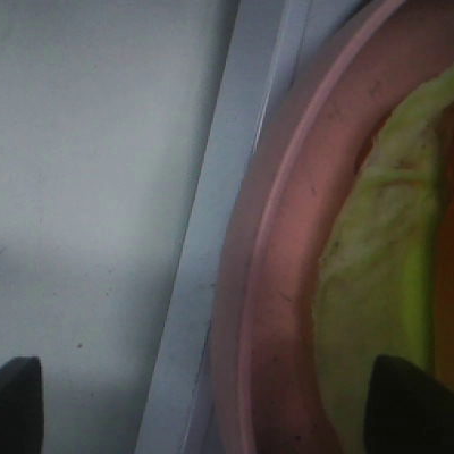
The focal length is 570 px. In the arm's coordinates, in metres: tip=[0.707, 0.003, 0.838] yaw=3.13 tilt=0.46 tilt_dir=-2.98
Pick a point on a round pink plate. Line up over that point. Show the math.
Round pink plate: pixel (284, 453)
Going straight down, the gripper lands at: (88, 274)
Gap right in the picture ~ 0.034 m
Gap up in the picture ~ -0.037 m
Picture right, in the arm's axes = (cos(yaw), sin(yaw)) = (cos(3.13), sin(3.13)) = (-1.000, 0.012)
Picture up, in the arm's axes = (-sin(yaw), cos(yaw)) = (-0.012, -1.000)
Move = gap right * picture right + gap up * picture up = 0.034 * (-1.000, 0.012) + (-0.037) * (-0.012, -1.000) = (-0.034, 0.037) m
New position = tip + move = (0.707, 0.003) + (-0.034, 0.037) = (0.673, 0.040) m
Length of the move = sqrt((-0.034)**2 + 0.037**2) = 0.050 m
Lined up before the move (within 0.02 m)? 0.050 >= 0.02, so no
